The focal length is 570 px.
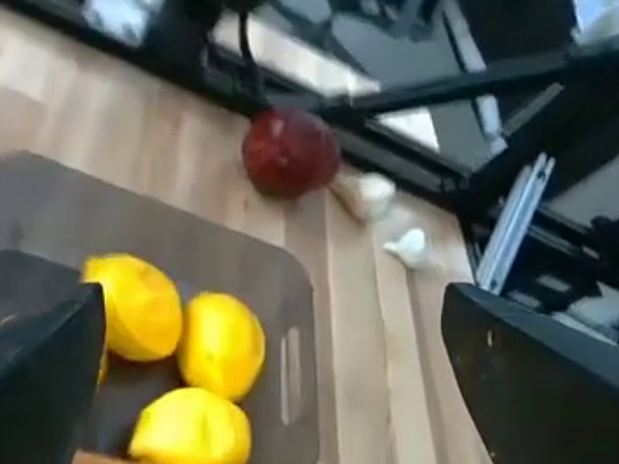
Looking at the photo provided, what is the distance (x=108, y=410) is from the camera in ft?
1.011

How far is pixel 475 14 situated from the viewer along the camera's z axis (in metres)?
3.554

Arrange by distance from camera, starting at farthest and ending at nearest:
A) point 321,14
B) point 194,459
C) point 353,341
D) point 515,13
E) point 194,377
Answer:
point 515,13 > point 321,14 > point 353,341 > point 194,377 > point 194,459

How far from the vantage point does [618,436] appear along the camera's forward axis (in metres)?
0.071

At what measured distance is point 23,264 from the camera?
12.79 inches

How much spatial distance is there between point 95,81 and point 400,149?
337 millimetres

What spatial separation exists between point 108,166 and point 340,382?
0.239 m

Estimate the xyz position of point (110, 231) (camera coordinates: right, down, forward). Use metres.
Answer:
(-0.118, 0.000, 0.324)

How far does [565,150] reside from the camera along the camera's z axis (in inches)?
23.12

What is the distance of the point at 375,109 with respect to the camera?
54.7 centimetres

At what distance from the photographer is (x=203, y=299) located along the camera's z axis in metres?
0.343

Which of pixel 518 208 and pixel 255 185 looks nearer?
pixel 255 185

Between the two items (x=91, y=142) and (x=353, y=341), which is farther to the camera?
(x=353, y=341)

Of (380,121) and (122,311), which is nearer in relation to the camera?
(122,311)

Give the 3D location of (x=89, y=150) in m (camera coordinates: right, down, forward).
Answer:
(-0.167, -0.062, 0.411)

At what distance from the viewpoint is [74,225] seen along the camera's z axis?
31.9cm

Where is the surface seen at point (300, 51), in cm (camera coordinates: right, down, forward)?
(-1.2, -21.5, 67.1)

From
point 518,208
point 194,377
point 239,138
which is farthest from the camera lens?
point 518,208

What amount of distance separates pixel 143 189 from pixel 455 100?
300 mm

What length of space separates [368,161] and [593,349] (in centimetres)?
52.3

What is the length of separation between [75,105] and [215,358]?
241 millimetres

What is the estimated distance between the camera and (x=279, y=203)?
1.649 ft

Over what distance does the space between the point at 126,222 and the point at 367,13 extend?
1967mm
